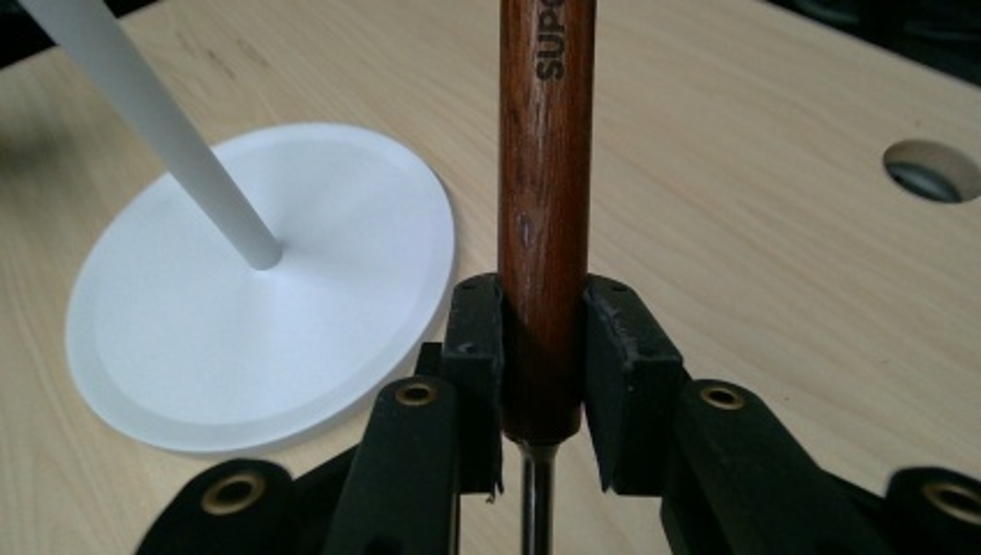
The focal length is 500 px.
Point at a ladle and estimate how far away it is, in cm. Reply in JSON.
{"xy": [540, 174], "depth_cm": 8.5}
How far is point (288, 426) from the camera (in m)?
0.222
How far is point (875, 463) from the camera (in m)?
0.204
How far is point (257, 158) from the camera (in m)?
0.316
